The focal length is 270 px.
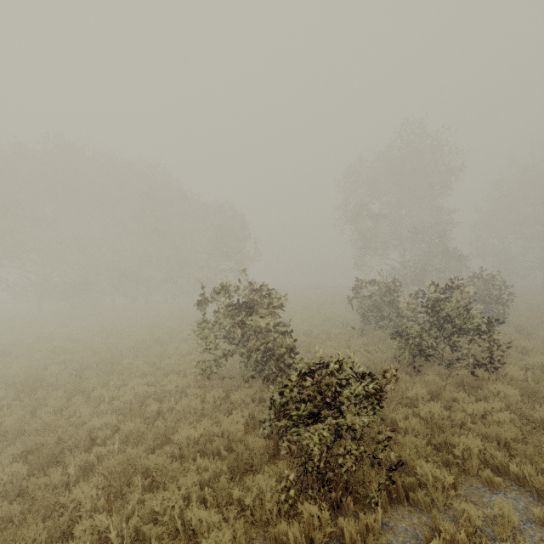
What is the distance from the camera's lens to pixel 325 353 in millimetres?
11477

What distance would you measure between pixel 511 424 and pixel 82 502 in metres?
8.32

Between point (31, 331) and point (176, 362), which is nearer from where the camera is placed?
point (176, 362)

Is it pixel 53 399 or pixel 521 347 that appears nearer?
pixel 53 399

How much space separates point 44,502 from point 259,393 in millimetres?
4998

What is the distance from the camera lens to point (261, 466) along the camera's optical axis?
214 inches

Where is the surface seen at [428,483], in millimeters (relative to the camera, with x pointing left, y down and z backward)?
(-2563, 3452, -4445)

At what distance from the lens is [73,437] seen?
6113mm

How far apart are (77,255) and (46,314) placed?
6494 mm

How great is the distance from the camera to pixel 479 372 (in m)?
8.57

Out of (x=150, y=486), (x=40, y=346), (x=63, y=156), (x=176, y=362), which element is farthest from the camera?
(x=63, y=156)

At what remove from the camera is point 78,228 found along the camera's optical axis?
2848 centimetres

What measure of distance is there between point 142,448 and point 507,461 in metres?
7.18

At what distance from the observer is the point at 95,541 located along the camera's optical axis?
3.85m

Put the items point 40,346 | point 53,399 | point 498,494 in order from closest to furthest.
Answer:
point 498,494
point 53,399
point 40,346

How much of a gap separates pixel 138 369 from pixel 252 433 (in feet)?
20.5

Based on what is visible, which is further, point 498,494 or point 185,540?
point 498,494

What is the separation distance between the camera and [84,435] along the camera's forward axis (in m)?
6.24

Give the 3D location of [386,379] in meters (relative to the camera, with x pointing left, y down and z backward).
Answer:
(-1.87, 1.76, -4.46)

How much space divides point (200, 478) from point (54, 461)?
3073 mm

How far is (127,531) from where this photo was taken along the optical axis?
12.9ft
